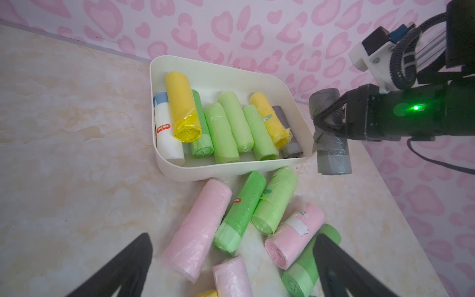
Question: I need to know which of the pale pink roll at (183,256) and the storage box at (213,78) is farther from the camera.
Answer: the storage box

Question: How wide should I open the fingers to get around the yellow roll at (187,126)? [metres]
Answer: 0.05 m

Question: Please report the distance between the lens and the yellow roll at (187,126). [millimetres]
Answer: 279 mm

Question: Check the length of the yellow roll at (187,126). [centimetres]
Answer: 13 cm

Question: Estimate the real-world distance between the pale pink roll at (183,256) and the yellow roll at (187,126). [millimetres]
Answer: 179 mm

